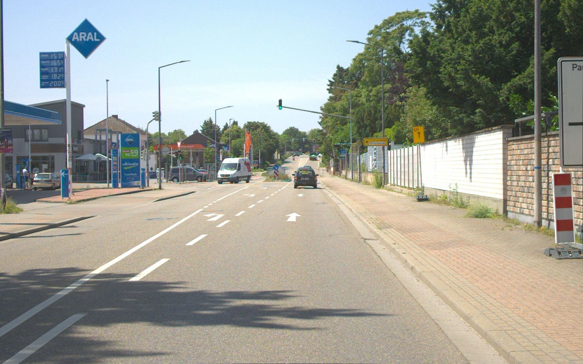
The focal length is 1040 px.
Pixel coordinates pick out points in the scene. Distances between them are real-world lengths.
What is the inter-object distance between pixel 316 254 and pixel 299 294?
583cm

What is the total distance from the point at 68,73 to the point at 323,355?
47.4 meters

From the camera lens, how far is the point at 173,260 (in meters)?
16.6

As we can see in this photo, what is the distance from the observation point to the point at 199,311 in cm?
1080

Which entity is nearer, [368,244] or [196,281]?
[196,281]

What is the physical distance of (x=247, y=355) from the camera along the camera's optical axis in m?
8.41

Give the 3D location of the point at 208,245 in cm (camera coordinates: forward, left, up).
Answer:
(1952, 153, -125)

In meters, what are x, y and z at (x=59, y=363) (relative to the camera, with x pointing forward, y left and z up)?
(7.96, 1.76, -1.41)

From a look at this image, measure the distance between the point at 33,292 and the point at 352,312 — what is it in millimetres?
4162

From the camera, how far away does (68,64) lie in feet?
176

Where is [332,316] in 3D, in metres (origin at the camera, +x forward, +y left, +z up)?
(10.39, -0.43, -1.38)

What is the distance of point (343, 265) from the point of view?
52.6 ft

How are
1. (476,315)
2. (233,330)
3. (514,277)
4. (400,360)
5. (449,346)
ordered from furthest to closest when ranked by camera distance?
(514,277) → (476,315) → (233,330) → (449,346) → (400,360)

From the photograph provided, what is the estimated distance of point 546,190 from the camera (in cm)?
2147

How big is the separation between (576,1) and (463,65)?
14.0 feet

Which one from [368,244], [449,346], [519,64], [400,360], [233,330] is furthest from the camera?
[519,64]

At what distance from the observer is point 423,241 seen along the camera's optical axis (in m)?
19.9

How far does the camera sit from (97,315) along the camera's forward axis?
1043cm

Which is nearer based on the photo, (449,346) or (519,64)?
(449,346)

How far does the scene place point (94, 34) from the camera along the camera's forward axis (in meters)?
53.6

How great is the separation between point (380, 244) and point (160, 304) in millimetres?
9896

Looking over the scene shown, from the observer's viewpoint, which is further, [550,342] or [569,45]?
[569,45]

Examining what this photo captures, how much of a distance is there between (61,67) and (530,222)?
3497 centimetres
